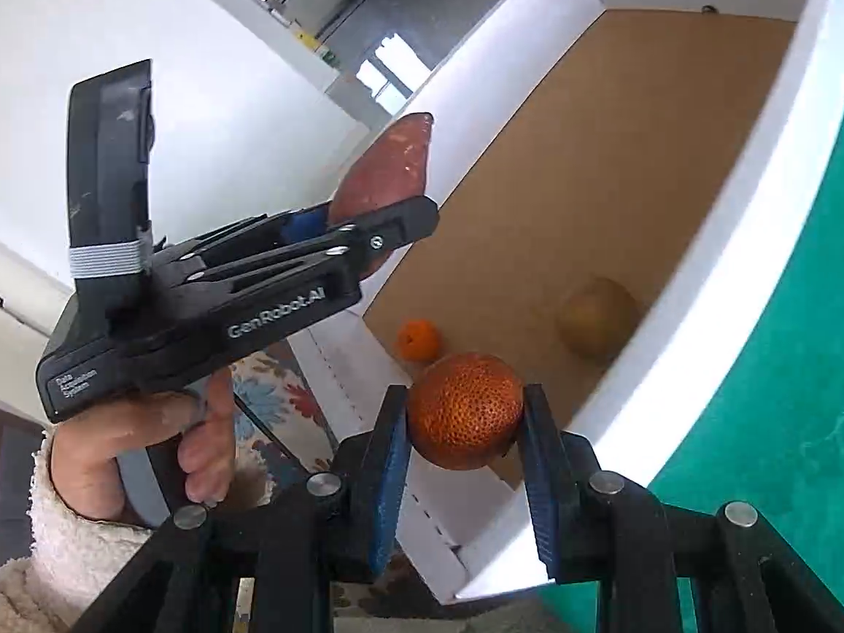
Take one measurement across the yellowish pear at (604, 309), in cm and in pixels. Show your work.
Physical size ~ 4.7 cm
Endpoints: (572, 353), (623, 285)
Size in the image = sqrt((623 - 572)**2 + (353 - 285)**2) = 85 px
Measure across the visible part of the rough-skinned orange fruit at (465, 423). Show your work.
Physical size ~ 3.2 cm
Endpoints: (465, 352), (465, 470)
Size in the image = 470 - 352 = 118 px
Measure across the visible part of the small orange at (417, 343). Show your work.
Physical size ~ 3.6 cm
Endpoints: (395, 343), (443, 343)
Size in the image = 443 - 395 = 48 px
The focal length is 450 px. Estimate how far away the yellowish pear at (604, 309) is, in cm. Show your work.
Distance from the camera = focal length * physical size / size in the image = 450 * 4.7 / 85 = 24.9 cm
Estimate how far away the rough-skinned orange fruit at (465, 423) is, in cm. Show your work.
Distance from the camera = focal length * physical size / size in the image = 450 * 3.2 / 118 = 12.2 cm
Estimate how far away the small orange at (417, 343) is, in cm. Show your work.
Distance from the camera = focal length * physical size / size in the image = 450 * 3.6 / 48 = 33.8 cm
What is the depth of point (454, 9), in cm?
235.1
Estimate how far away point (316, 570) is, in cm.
5.6
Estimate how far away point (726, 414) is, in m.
0.188
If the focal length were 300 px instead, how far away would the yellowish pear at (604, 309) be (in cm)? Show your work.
Distance from the camera = focal length * physical size / size in the image = 300 * 4.7 / 85 = 16.6 cm
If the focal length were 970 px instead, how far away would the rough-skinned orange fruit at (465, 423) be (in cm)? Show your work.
Distance from the camera = focal length * physical size / size in the image = 970 * 3.2 / 118 = 26.3 cm
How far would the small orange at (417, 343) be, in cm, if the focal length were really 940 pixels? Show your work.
Distance from the camera = focal length * physical size / size in the image = 940 * 3.6 / 48 = 70.5 cm
